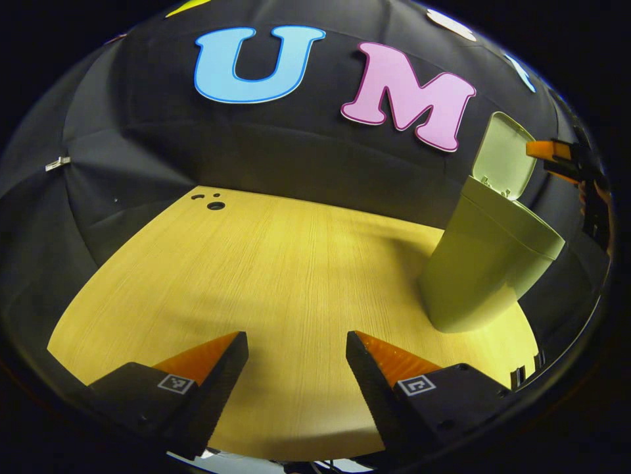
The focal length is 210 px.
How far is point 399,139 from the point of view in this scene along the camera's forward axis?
488 mm

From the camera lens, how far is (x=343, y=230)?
592mm

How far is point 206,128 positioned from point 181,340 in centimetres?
57.4

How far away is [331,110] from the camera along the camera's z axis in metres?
0.446

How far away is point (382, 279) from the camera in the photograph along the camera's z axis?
0.443 meters

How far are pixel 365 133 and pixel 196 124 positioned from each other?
461 millimetres

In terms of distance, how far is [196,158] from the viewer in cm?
52.2

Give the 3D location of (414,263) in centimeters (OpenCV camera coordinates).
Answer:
(27.0, 7.7, 52.2)

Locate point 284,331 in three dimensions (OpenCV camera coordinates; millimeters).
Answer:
(-45, 164, 290)

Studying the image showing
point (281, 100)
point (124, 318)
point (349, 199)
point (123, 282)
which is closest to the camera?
point (124, 318)

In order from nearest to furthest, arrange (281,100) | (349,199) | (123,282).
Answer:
1. (123,282)
2. (281,100)
3. (349,199)

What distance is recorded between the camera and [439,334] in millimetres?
325

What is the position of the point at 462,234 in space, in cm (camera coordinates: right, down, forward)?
(27.0, -0.8, 31.7)

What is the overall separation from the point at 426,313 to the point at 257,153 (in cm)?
61.7

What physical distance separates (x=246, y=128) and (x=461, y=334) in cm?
77.1

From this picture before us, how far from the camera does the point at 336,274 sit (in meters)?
0.429

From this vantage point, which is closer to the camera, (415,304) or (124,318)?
(124,318)

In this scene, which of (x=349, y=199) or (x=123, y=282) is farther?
(x=349, y=199)

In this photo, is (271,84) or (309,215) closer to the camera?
(271,84)

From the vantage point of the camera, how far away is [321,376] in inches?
9.21

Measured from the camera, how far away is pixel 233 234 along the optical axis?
474 millimetres

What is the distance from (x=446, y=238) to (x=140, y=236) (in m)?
0.696

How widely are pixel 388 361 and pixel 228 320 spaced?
0.262 meters
